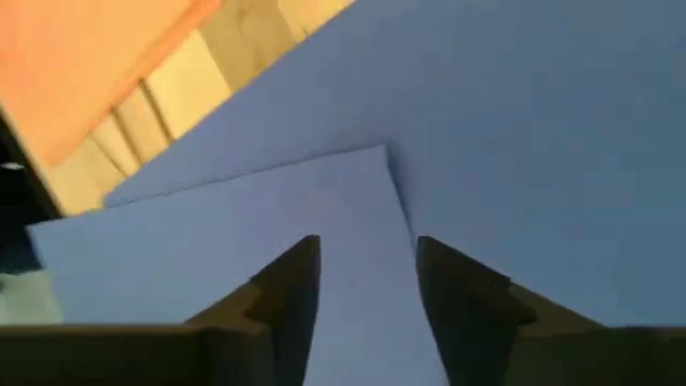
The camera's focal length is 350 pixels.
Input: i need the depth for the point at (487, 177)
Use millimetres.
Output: It's roughly 140mm from the lens.
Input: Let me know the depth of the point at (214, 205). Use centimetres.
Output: Close to 20.0cm.
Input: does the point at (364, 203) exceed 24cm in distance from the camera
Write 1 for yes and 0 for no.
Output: 0
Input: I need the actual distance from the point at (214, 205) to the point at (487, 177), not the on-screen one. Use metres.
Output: Close to 0.145m.
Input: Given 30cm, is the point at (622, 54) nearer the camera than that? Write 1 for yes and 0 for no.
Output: 1
